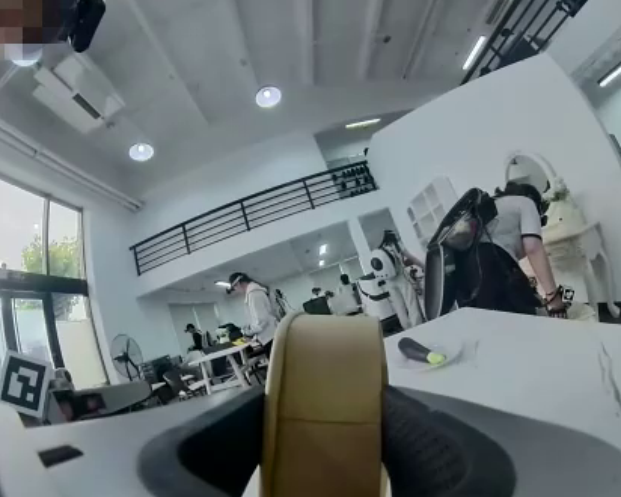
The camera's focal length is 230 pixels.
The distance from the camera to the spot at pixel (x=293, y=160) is 516 cm.
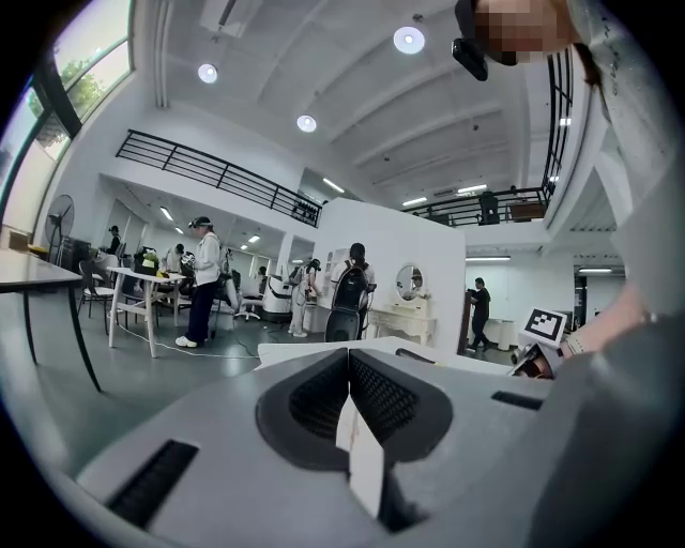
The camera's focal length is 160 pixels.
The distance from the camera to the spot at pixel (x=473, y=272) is 374 cm.
